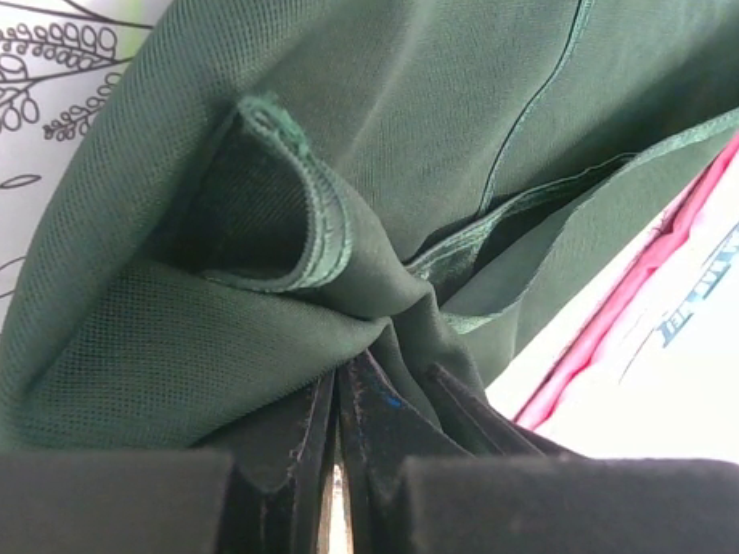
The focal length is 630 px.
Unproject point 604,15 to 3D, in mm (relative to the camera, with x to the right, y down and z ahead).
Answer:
(62, -69, 167)

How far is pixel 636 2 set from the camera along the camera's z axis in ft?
0.580

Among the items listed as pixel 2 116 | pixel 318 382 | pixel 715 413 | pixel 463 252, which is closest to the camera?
pixel 2 116

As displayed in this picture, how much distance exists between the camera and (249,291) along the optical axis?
0.330ft

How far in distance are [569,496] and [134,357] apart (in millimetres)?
72

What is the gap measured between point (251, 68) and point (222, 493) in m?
0.062

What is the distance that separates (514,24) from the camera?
0.139m

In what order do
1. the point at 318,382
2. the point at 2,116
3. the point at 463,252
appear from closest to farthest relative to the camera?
the point at 2,116 < the point at 318,382 < the point at 463,252

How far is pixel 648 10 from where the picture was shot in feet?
0.607

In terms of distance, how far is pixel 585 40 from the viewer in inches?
6.60

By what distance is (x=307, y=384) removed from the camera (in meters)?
0.110

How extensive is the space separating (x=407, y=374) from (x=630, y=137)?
6.48 inches

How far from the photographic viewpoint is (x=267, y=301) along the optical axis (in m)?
0.101

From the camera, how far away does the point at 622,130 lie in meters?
0.224

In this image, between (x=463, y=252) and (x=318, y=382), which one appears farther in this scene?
(x=463, y=252)

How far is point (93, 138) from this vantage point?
0.080 meters

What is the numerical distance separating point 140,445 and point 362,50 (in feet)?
0.229

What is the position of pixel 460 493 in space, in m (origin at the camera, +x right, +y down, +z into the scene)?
(0.005, 0.012, 0.036)

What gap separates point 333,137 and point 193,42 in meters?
0.034

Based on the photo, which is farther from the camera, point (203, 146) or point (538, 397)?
point (538, 397)

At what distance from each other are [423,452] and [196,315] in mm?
39

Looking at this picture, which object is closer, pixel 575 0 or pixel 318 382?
pixel 318 382

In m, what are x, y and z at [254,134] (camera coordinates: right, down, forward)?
(-0.017, -0.021, 0.092)
